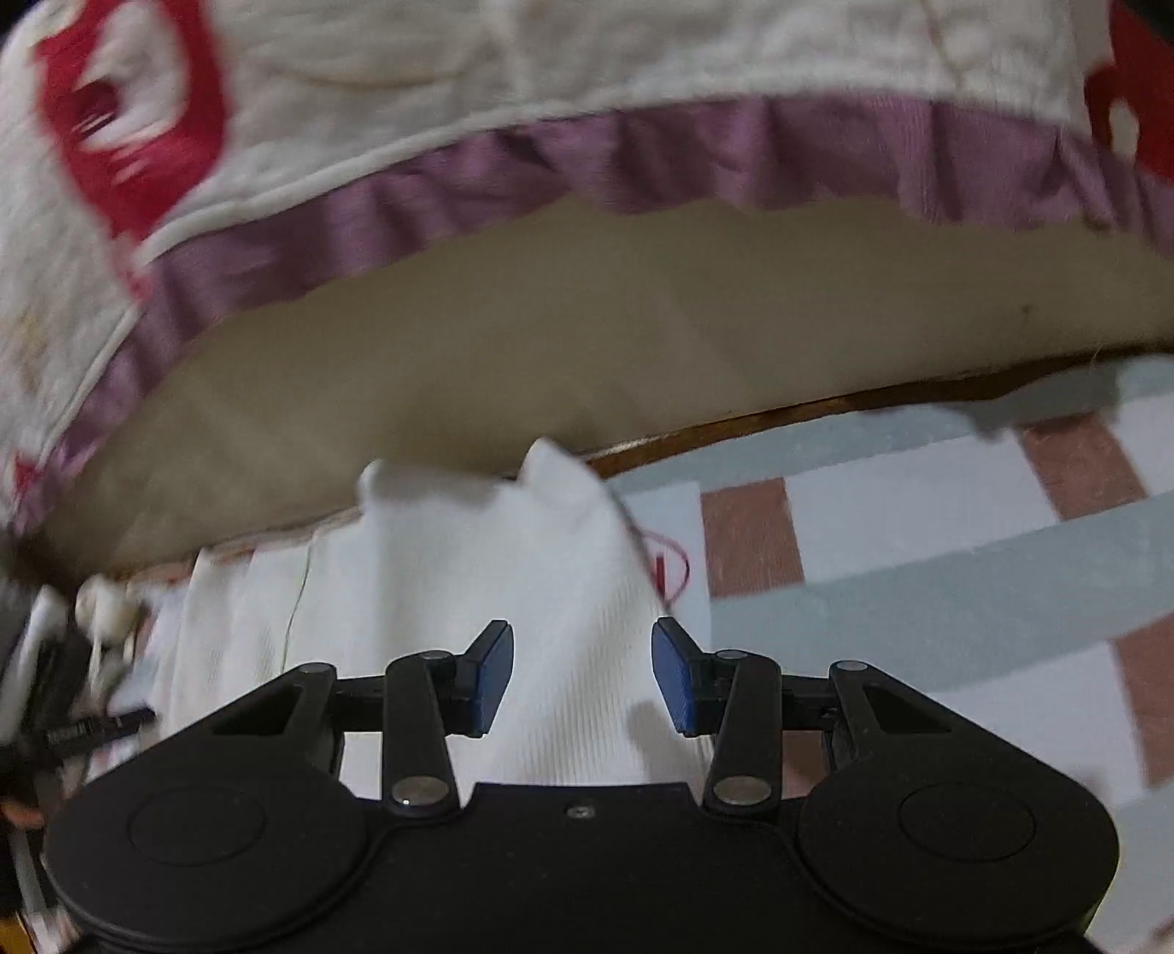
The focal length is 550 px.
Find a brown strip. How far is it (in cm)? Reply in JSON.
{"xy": [752, 548], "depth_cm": 23.4}
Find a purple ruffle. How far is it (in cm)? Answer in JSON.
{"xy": [352, 220], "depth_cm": 20.5}
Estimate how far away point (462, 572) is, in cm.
28.6
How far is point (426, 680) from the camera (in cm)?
8.7
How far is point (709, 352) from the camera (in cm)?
27.8
